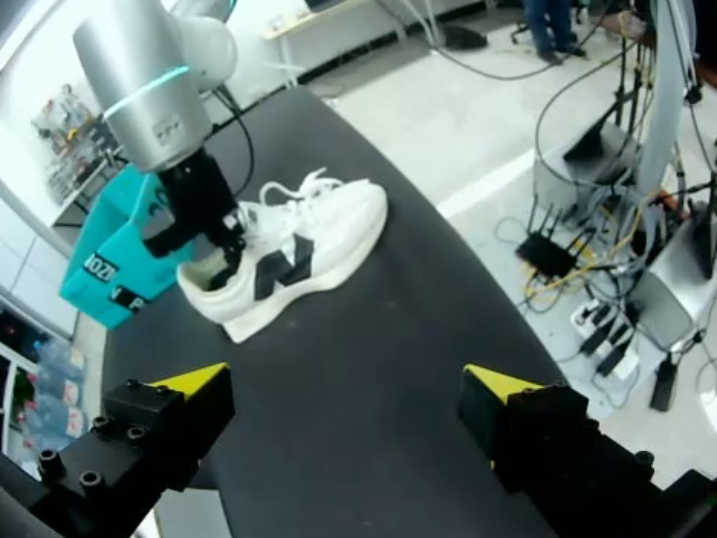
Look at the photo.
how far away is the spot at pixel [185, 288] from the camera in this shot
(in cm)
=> about 35.6cm
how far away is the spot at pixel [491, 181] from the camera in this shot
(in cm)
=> about 138.5cm
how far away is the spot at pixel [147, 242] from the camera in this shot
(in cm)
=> about 28.5cm
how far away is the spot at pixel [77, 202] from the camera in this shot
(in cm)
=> about 259.4cm
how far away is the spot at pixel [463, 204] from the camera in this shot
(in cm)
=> about 136.7cm
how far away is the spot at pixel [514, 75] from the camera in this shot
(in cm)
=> about 182.0cm
